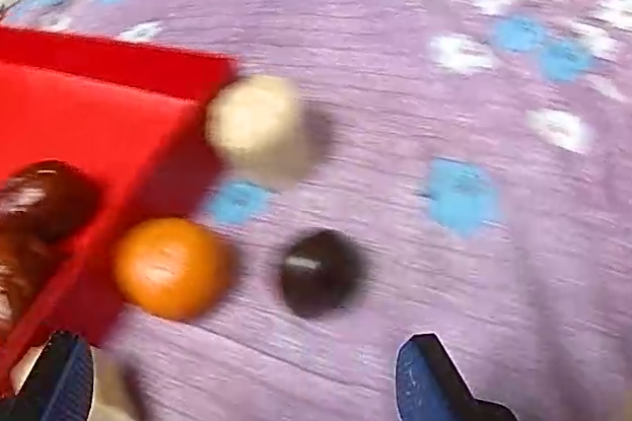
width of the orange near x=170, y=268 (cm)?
It's about 4.1 cm across.

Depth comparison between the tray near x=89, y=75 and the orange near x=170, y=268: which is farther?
The more distant is the tray.

